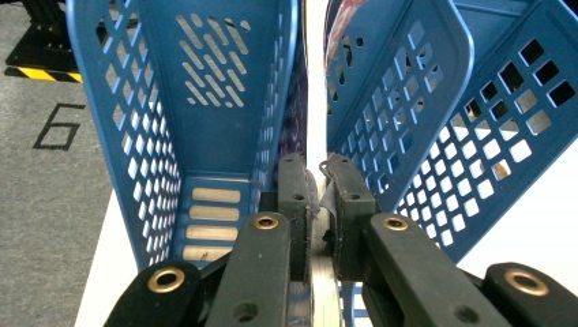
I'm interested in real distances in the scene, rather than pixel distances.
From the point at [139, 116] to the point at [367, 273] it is 17cm.
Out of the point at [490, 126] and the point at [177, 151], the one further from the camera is the point at [177, 151].
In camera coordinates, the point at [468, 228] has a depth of 23cm.
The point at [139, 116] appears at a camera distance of 19cm.
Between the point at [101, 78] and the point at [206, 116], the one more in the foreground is the point at [101, 78].
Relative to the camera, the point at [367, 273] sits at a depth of 8cm.
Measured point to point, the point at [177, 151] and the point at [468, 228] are 28cm apart.
